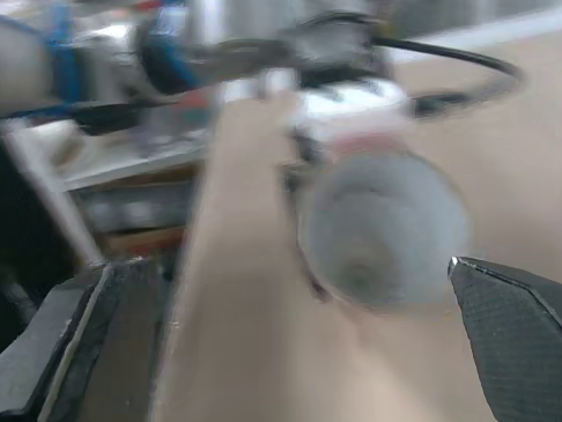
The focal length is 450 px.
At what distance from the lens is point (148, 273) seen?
0.309 feet

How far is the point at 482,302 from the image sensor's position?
8.9 centimetres

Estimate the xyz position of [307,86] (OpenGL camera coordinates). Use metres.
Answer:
(0.015, 0.076, -0.281)

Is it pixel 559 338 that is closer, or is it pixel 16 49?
pixel 559 338

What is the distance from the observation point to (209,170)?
526 mm

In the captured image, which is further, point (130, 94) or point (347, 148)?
point (130, 94)

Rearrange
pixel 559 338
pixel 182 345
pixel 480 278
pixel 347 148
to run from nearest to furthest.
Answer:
1. pixel 559 338
2. pixel 480 278
3. pixel 347 148
4. pixel 182 345

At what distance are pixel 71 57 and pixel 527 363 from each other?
0.35 m

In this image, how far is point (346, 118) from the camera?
0.723 feet

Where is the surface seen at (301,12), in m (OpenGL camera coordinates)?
(0.012, 0.123, -0.286)

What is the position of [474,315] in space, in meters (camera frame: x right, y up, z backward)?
(0.039, -0.021, -0.093)

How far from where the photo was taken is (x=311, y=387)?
25.9 cm

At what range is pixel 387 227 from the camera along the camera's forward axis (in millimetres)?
202

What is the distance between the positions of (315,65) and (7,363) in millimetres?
254

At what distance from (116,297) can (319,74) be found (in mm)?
235

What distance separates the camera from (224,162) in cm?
53.6

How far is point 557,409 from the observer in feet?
0.22

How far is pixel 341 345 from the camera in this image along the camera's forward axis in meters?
0.28

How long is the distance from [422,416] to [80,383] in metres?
0.22

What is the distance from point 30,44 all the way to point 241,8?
14.7 centimetres

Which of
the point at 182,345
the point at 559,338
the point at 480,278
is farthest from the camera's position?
the point at 182,345

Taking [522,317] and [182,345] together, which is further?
[182,345]

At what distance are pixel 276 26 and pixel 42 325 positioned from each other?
269mm
